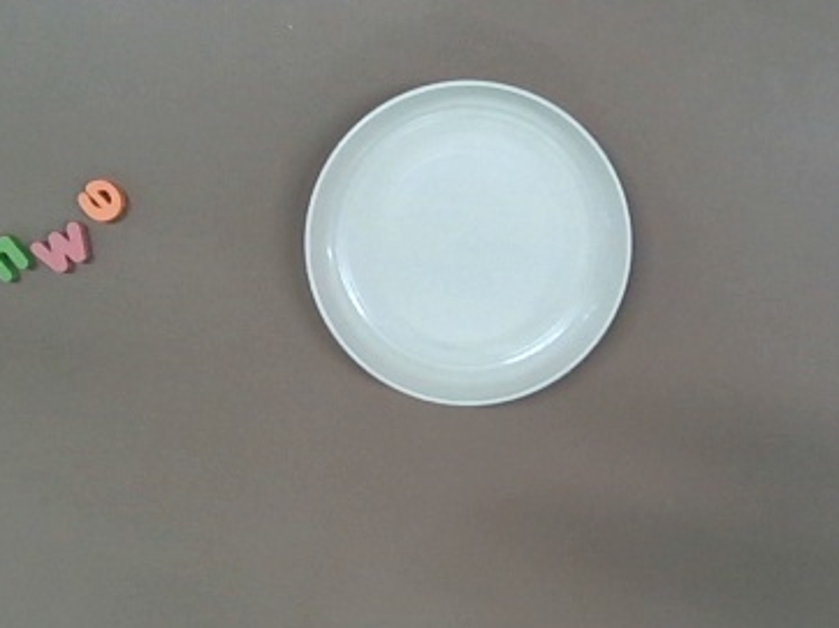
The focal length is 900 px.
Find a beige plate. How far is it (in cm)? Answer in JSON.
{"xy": [469, 244], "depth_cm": 56.4}
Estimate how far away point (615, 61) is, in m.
0.541
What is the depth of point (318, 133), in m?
0.553
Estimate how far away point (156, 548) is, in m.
0.623
